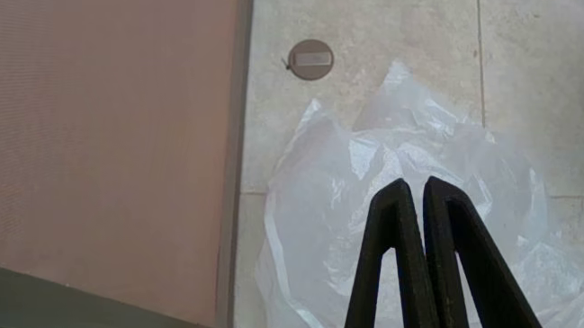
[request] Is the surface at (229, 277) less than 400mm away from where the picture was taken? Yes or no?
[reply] no
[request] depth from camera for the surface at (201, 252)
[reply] 56.8cm
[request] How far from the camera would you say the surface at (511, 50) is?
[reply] 75.3cm
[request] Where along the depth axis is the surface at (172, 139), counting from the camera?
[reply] 50.2cm
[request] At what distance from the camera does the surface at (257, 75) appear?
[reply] 78.9cm
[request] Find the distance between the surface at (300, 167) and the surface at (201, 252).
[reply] 13.1cm
